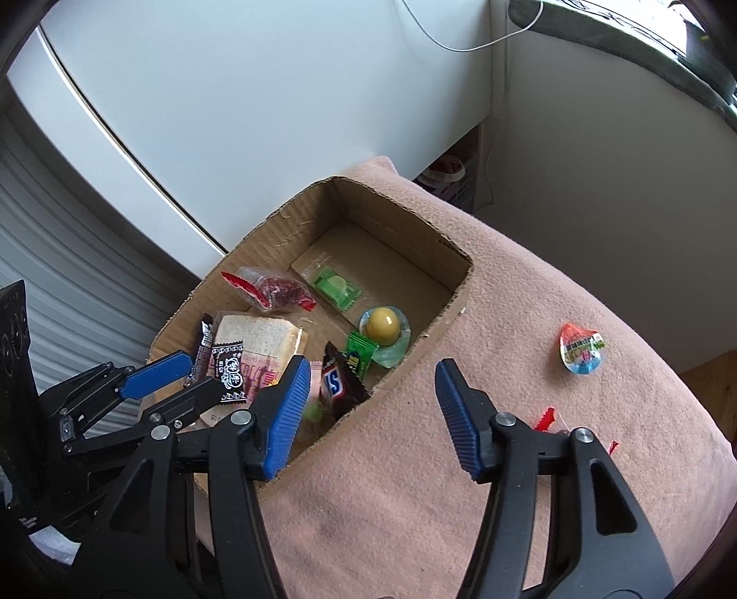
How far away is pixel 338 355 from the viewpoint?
0.16m

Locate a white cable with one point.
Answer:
(455, 50)

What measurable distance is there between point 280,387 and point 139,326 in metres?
0.45

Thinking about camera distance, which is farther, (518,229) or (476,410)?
(518,229)

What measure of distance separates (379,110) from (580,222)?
0.58 meters

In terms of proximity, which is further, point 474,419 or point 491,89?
point 491,89

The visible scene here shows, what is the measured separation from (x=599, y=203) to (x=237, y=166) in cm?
70.5

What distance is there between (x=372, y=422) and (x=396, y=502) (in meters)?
0.07

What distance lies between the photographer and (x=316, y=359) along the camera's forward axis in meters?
0.23

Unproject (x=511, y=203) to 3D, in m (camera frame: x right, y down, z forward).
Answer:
(0.410, -0.255, 0.726)

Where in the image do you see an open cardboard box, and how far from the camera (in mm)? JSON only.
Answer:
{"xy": [286, 221], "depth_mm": 253}

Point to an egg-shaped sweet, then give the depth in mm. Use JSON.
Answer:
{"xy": [582, 347], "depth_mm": 174}

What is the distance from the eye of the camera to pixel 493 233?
253 mm

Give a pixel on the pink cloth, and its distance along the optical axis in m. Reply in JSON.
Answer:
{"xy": [506, 286], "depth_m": 0.228}

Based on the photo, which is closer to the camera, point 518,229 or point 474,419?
point 474,419

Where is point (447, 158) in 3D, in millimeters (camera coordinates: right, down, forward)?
(195, -338, 650)

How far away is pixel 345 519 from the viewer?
0.17 m

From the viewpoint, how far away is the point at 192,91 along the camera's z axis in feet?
0.52

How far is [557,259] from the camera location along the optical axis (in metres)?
0.73

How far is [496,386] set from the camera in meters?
0.20

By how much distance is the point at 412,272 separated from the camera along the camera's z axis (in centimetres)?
25.1
